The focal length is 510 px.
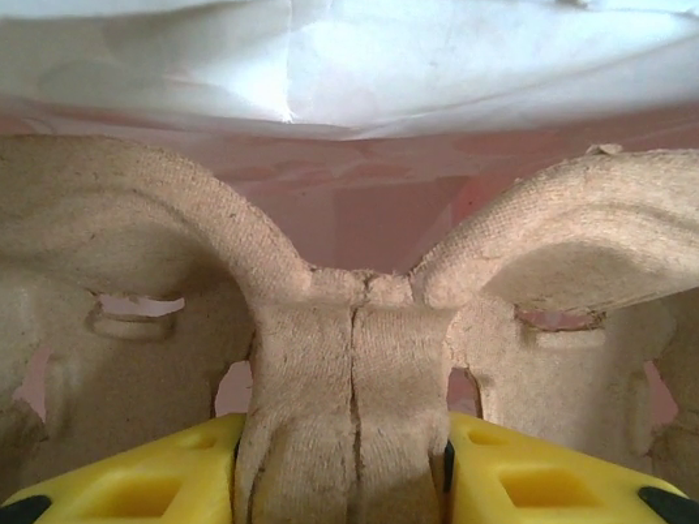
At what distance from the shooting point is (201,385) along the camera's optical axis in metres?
0.102

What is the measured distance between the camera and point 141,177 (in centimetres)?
6.6

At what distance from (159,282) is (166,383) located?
22 millimetres

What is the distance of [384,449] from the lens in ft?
0.220

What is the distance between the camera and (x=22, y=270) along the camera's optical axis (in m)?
0.092

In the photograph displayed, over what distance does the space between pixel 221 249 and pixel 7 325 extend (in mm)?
59

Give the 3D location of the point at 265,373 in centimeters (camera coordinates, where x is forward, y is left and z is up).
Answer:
(7.2, 1.2, -1.6)

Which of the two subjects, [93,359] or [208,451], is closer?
[208,451]

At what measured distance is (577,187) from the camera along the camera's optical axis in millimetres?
69

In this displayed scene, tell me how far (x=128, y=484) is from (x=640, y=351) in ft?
0.343

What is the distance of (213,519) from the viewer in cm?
6.5

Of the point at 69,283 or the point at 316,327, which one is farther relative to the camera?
the point at 69,283

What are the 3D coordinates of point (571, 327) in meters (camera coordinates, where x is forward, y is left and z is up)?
(0.108, -0.046, -0.014)

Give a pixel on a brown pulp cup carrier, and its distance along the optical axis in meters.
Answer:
(347, 368), 0.072 meters

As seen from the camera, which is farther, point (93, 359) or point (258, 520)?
point (93, 359)

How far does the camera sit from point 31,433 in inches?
4.20

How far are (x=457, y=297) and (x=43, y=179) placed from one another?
0.058 m

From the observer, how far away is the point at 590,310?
0.337 feet
